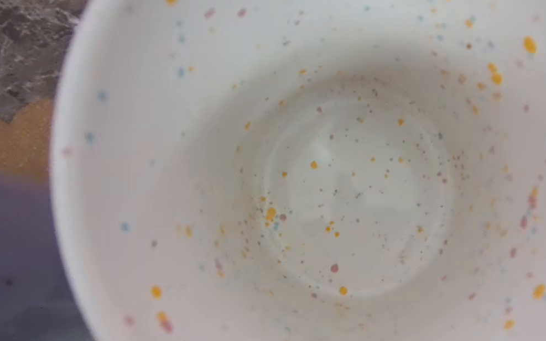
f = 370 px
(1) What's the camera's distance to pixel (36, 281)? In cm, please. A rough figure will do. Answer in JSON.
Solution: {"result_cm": 13}
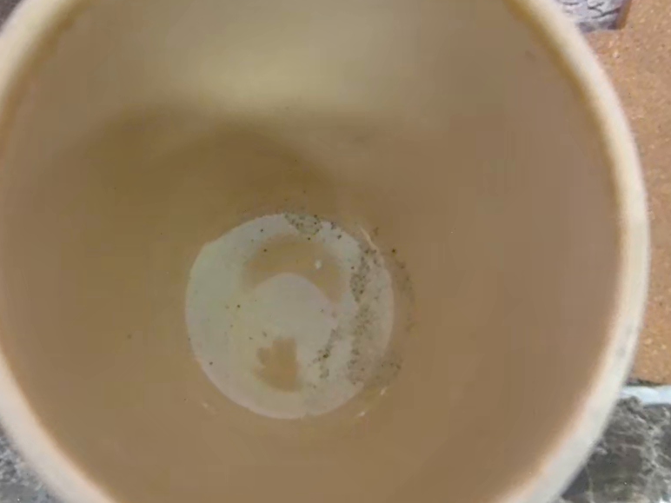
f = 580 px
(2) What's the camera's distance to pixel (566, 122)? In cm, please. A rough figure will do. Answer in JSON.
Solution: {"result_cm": 8}
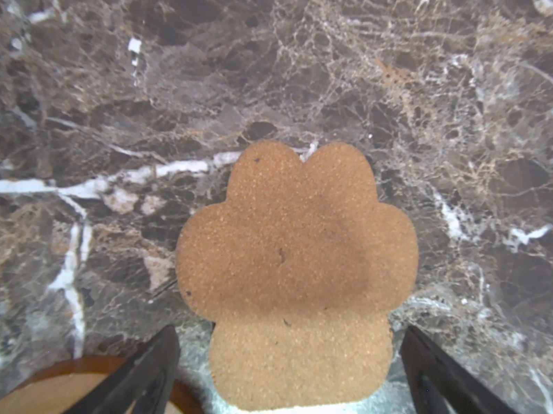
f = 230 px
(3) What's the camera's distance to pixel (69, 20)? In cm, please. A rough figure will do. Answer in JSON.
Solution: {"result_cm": 11}
